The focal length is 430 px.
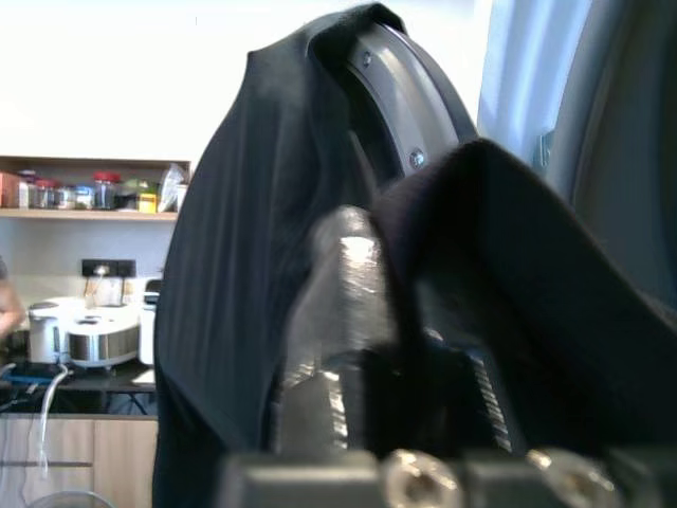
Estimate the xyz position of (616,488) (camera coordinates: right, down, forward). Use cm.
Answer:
(3.8, 3.3, 5.8)

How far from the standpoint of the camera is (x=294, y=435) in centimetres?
7.1

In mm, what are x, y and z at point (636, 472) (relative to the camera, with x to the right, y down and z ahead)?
(42, 31, 60)

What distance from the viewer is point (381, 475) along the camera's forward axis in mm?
53

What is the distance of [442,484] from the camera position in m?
0.054

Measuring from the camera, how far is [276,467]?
2.00 inches

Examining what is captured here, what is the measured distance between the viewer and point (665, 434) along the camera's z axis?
8.1 cm

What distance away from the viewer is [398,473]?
5.5 centimetres

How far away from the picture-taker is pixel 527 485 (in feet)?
0.177

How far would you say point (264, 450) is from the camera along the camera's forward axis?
0.192 m

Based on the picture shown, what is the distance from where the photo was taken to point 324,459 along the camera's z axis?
0.054 m
